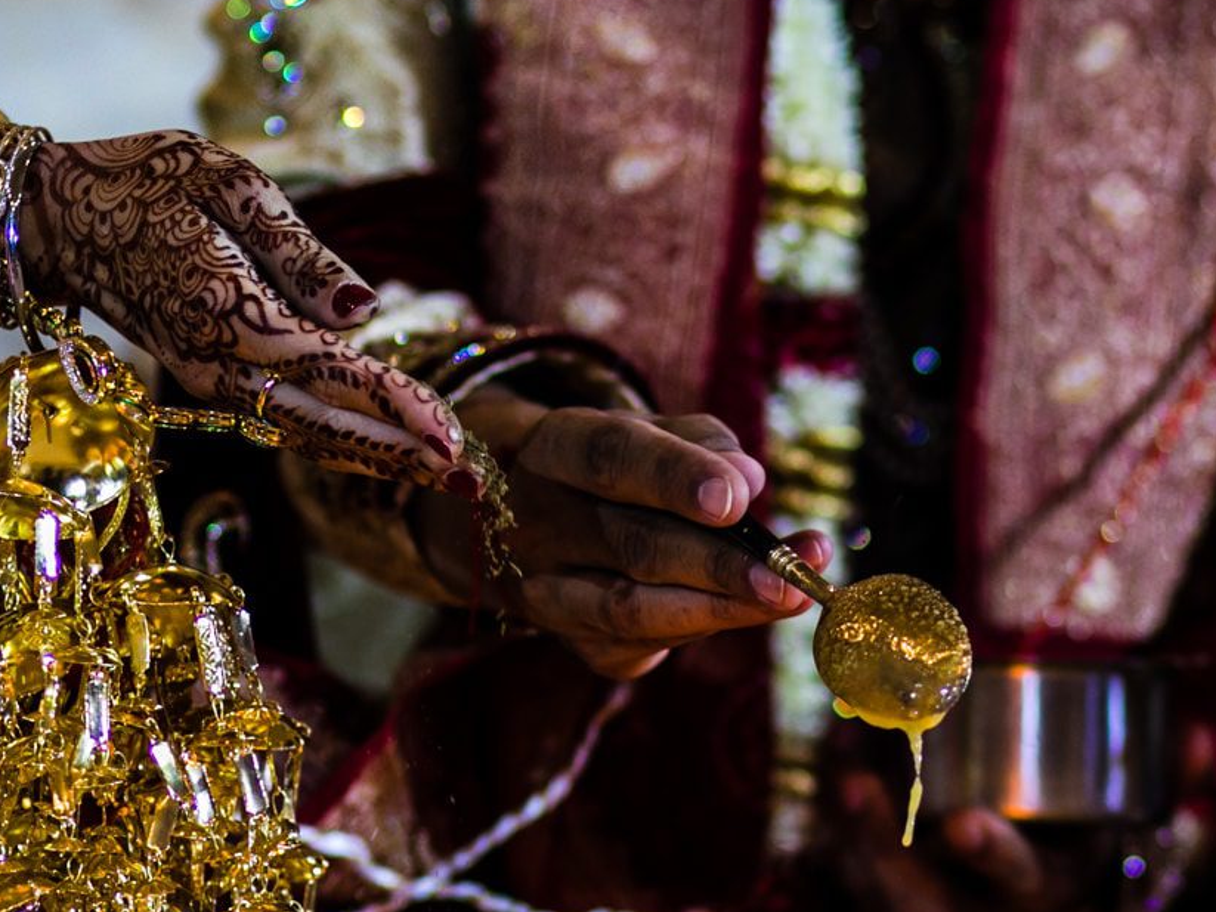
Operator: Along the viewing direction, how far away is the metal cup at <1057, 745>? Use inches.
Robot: 57.5 inches, roughly.
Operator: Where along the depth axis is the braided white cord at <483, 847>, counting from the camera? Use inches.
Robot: It's 56.8 inches away.
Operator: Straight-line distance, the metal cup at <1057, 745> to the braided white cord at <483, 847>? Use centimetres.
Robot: approx 19.4 centimetres
